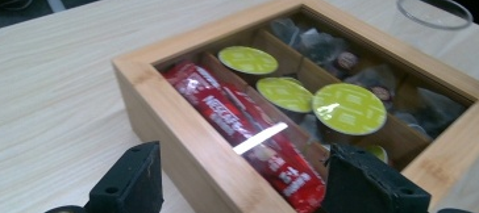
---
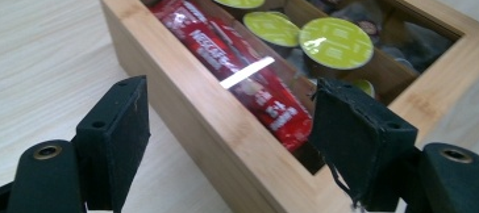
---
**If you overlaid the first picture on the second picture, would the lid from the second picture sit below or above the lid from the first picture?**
above

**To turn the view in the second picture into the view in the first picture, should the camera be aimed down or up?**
up

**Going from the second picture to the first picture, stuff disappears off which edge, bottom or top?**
bottom

